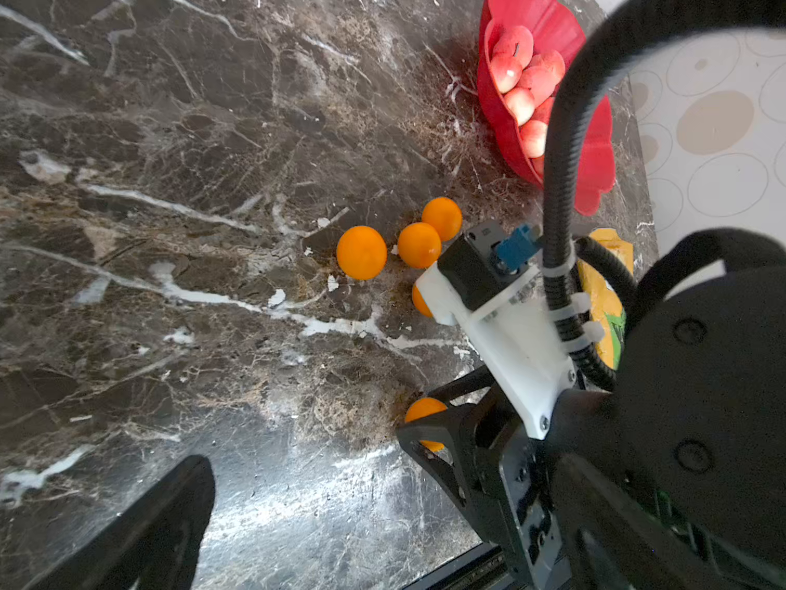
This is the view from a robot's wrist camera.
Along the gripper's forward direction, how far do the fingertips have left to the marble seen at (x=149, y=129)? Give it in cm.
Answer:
Around 13.6cm forward.
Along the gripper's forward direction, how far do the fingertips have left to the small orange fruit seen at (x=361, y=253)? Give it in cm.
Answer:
Around 14.0cm forward.
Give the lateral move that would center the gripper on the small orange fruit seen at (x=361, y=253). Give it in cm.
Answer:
Close to 1.3cm left.
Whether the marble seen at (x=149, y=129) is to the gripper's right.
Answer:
No
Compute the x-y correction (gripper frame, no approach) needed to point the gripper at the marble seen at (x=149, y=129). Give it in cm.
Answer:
You'd move 12.3cm left and 7.0cm up.
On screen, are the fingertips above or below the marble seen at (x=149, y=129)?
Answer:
In the picture, the fingertips are below the marble seen at (x=149, y=129).
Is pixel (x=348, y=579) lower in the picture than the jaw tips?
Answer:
Yes.
